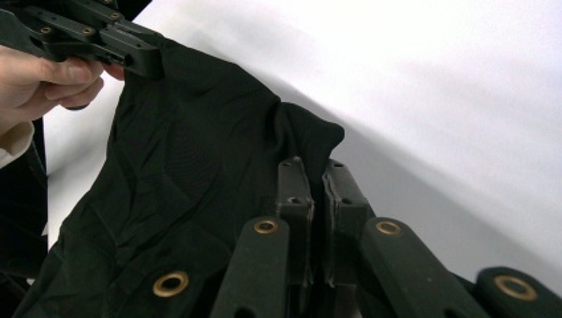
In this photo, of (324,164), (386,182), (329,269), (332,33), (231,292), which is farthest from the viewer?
(332,33)

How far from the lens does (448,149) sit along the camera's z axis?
0.419ft

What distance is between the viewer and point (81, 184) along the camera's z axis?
295 mm

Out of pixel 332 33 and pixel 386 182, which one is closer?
pixel 386 182

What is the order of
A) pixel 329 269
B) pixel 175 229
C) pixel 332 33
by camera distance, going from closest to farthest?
pixel 329 269 → pixel 175 229 → pixel 332 33

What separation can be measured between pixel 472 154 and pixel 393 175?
0.109ft

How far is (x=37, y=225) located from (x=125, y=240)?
0.422 m

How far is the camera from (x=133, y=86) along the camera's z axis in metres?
0.220

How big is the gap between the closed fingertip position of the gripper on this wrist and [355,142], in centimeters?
5.4

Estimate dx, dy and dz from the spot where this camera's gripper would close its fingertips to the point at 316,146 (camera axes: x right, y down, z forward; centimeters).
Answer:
(0.5, -1.1, 0.2)

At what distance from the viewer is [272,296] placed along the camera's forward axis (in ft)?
0.160

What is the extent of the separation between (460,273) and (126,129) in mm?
225

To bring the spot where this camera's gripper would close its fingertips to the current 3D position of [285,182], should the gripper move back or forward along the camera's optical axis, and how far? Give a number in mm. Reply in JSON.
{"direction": "back", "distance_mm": 25}

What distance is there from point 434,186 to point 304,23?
0.540 feet

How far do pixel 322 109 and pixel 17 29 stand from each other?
0.682 ft

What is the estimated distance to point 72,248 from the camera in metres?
0.198

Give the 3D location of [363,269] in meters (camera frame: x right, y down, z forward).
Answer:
(0.019, 0.025, 0.064)

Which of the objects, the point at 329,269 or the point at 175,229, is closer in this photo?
the point at 329,269

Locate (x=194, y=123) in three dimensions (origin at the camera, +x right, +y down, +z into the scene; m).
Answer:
(-0.057, -0.023, 0.191)

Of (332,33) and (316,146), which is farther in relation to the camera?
(332,33)

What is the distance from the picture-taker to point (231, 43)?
0.891 feet

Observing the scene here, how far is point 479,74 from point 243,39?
0.194 meters

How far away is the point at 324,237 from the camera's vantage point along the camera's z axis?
3.39 inches

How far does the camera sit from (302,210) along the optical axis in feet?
0.247

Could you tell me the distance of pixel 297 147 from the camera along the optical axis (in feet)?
0.417

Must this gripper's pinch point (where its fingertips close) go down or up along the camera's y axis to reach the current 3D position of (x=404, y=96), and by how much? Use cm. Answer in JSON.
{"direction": "up", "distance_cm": 4.0}

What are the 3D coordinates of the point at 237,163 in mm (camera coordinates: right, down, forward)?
(-25, 3, 168)
